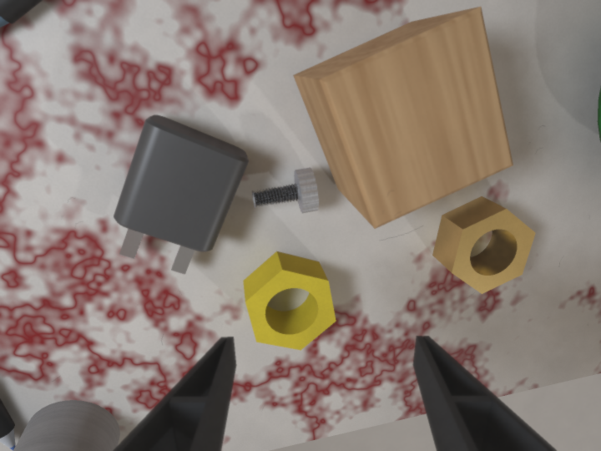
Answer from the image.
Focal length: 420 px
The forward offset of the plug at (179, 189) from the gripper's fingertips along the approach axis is 6.3 cm.
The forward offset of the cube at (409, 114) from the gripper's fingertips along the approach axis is 4.9 cm.
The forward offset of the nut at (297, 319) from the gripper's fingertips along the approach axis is 8.2 cm.
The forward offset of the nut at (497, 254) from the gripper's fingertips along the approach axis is 10.3 cm.
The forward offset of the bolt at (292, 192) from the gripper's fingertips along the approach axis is 8.1 cm.
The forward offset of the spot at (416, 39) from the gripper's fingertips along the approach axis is 5.0 cm.
